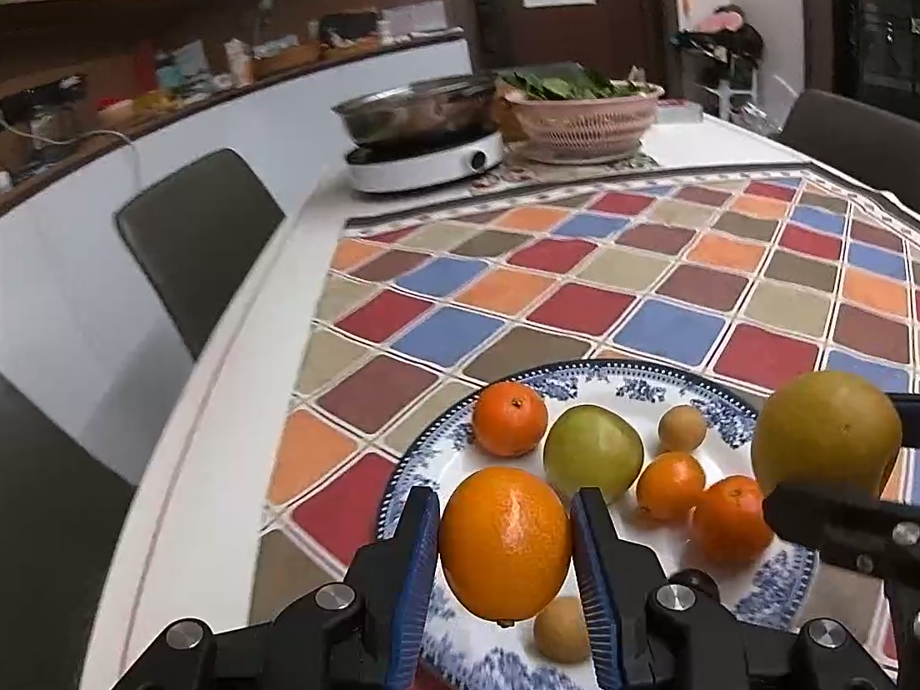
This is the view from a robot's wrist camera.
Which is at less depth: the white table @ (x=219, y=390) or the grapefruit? The grapefruit.
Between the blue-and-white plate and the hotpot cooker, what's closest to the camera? The blue-and-white plate.
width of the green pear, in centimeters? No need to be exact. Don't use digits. Five centimetres.
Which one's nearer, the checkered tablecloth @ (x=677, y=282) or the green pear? The green pear.
